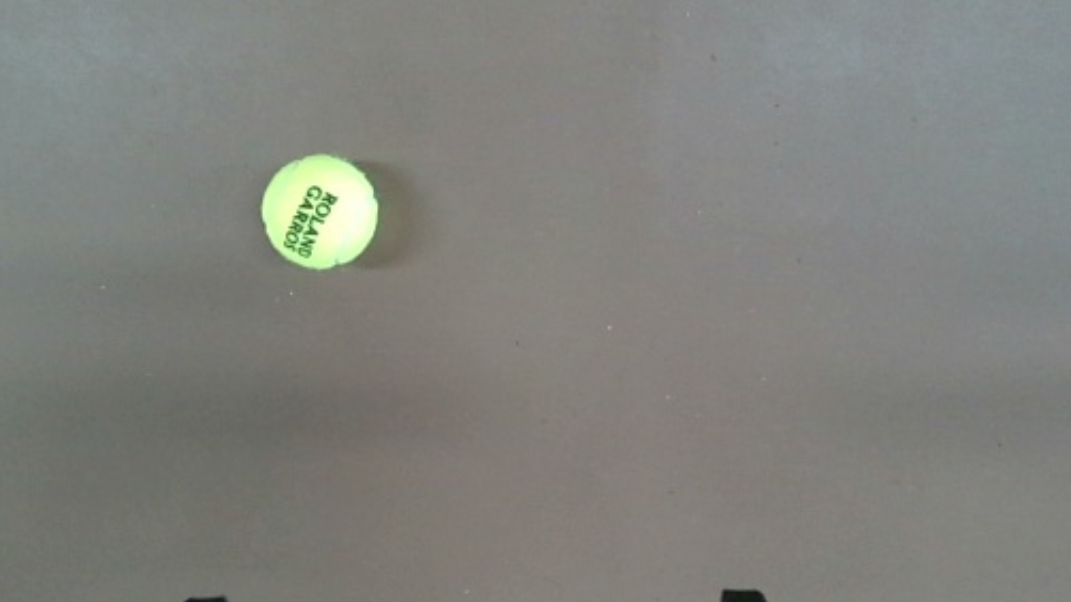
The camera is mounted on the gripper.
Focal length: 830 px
**Question:** What does the yellow-green tennis ball measure across?
A) 0.7 centimeters
B) 3.2 centimeters
C) 6.8 centimeters
D) 1.5 centimeters
**Answer:** C

